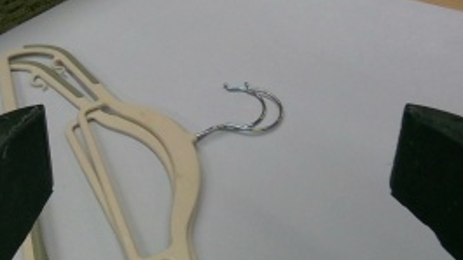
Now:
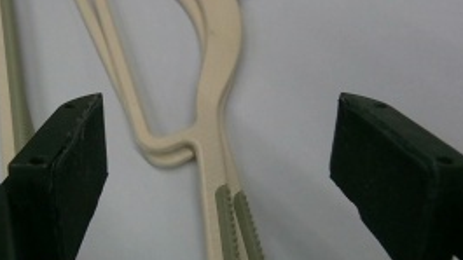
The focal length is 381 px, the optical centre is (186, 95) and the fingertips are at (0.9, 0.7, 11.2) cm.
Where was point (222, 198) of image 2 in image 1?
out of view
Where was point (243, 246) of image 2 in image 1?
out of view
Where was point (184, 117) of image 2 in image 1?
[163, 241]
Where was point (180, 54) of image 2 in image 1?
[157, 193]
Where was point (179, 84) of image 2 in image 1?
[157, 216]
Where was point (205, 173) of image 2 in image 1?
out of view
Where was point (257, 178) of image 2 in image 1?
out of view
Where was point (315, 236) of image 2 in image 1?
out of view
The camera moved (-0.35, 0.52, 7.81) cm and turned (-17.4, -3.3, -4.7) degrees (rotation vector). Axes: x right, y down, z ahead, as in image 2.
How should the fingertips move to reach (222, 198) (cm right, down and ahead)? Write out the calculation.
Same point in image 1: out of view, so can't triangulate
Estimated depth ≈ 14.7 cm
Right of the camera = (x − centre x) × depth ÷ focal length = (222 − 186) × 14.7 ÷ 381 = 1.4 cm
Down from the camera = (y − centre y) × depth ÷ focal length = (198 − 95) × 14.7 ÷ 381 = 4.0 cm
From the fingertips = (right, down, depth) − fingertips = (1.4, 4.0, 14.7) − (0.9, 0.7, 11.2) = (0.5, 3.3, 3.5) cm
Would closing now pinch that exact spot? no
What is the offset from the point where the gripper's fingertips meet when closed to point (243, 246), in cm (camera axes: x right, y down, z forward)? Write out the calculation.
Same point in image 1: out of view, so can't triangulate
Estimated depth ≈ 14.0 cm
Right of the camera = (x − centre x) × depth ÷ focal length = (243 − 186) × 14.0 ÷ 381 = 2.1 cm
Down from the camera = (y − centre y) × depth ÷ focal length = (246 − 95) × 14.0 ÷ 381 = 5.5 cm
From the fingertips = (right, down, depth) − fingertips = (2.1, 5.5, 14.0) − (0.9, 0.7, 11.2) = (1.2, 4.8, 2.8) cm
Would closing now pinch that exact spot? no
